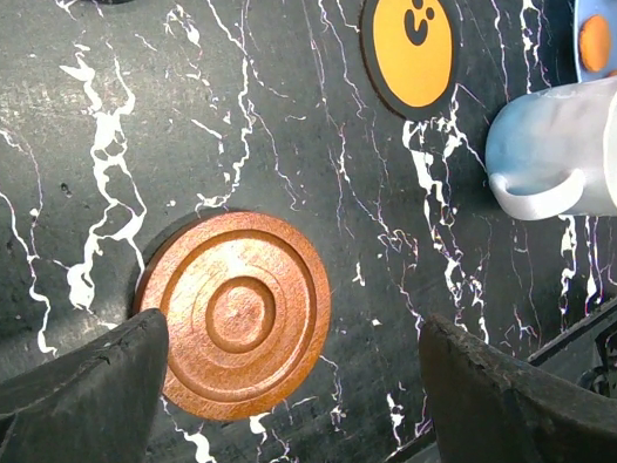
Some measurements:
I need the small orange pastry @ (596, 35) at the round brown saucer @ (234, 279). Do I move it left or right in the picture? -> Left
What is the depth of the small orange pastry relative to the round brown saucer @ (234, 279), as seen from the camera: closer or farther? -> Farther
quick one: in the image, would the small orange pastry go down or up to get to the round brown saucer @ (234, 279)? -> Down
